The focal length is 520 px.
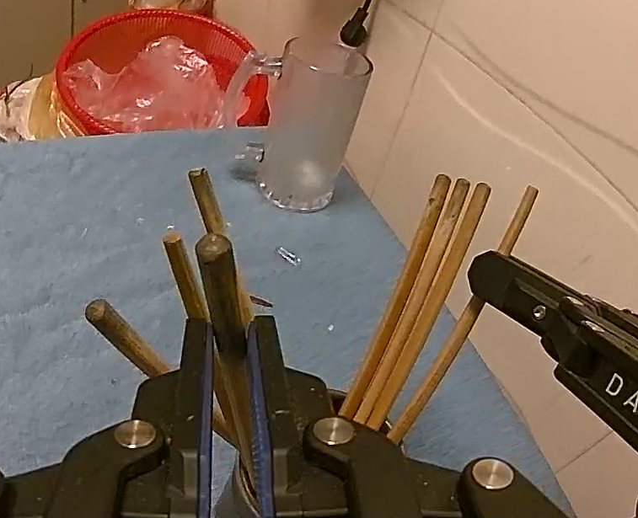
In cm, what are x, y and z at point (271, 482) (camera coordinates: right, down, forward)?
(-0.6, 3.4, 7.4)

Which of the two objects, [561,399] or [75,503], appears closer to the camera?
[75,503]

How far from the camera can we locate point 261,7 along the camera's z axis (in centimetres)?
92.9

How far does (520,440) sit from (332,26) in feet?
2.059

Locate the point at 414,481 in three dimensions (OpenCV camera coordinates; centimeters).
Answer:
(1.5, 3.3, 7.2)

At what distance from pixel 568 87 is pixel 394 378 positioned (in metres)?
0.337

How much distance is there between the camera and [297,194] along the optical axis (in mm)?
487

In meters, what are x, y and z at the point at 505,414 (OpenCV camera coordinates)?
(0.155, 0.128, 0.391)

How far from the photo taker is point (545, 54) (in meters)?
0.429

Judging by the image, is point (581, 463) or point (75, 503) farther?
point (581, 463)

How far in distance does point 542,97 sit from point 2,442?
520mm

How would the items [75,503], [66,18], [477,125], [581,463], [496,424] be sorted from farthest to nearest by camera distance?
[66,18]
[477,125]
[581,463]
[496,424]
[75,503]

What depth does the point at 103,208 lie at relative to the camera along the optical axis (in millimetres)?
420

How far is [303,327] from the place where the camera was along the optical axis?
0.398m

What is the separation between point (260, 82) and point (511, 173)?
443 mm

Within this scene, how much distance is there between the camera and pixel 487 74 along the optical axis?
0.500 metres

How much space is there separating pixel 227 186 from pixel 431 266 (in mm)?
304

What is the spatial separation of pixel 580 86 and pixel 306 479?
44.6 cm

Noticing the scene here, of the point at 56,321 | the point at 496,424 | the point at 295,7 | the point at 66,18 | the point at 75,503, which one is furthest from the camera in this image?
the point at 66,18

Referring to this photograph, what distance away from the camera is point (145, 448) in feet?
0.243

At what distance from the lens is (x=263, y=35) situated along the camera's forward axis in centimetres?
94.1

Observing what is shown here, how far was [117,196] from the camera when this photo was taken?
1.432 ft
